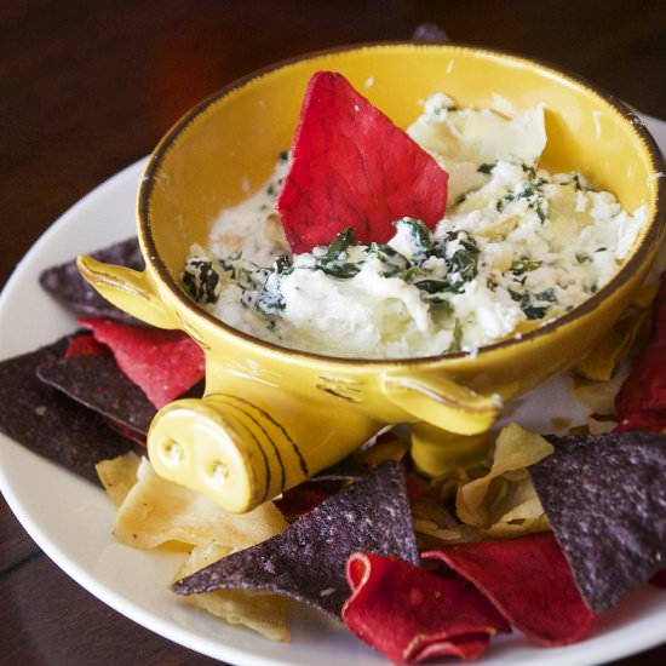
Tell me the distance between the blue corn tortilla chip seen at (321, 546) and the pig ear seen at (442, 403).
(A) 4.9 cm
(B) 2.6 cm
(A)
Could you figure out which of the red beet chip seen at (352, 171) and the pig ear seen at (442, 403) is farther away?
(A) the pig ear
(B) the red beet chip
(B)
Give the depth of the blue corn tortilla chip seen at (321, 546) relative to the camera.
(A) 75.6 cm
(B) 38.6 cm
(B)
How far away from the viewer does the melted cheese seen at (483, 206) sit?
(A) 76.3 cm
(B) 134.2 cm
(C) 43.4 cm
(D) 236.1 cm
(C)
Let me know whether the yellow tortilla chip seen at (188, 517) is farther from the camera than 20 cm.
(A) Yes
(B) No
(A)
